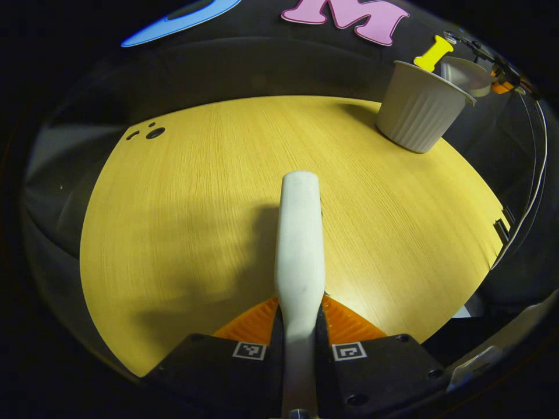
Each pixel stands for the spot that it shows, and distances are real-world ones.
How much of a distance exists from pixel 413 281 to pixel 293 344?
8.42 inches

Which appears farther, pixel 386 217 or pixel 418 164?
pixel 418 164

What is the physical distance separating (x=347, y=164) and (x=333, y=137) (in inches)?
3.74

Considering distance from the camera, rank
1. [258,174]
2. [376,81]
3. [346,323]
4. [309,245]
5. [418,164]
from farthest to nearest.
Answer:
[376,81], [418,164], [258,174], [309,245], [346,323]

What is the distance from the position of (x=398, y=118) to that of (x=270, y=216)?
0.399 meters

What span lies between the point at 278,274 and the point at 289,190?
0.250 ft

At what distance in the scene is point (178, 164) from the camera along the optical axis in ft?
0.960

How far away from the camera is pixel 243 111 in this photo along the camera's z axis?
40.4 cm

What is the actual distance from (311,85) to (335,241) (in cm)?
50.7

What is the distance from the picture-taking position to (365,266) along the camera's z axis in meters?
0.212

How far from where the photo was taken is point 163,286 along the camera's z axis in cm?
18.2

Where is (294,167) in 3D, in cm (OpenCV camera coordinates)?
(2.4, -7.8, 30.0)

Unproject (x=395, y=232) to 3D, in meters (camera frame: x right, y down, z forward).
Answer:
(0.176, 0.039, 0.242)

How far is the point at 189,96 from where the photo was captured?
365mm

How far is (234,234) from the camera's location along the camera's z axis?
229mm

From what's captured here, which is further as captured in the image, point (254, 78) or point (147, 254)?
point (254, 78)

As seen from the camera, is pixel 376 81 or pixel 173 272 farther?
pixel 376 81

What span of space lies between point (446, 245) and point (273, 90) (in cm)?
59.3

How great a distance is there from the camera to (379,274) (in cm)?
20.6

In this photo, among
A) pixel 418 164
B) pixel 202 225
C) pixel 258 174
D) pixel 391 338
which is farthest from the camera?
pixel 418 164

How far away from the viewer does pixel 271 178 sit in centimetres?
28.4

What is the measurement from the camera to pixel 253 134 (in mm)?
348

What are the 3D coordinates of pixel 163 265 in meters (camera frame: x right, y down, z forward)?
(-0.152, 0.079, 0.197)
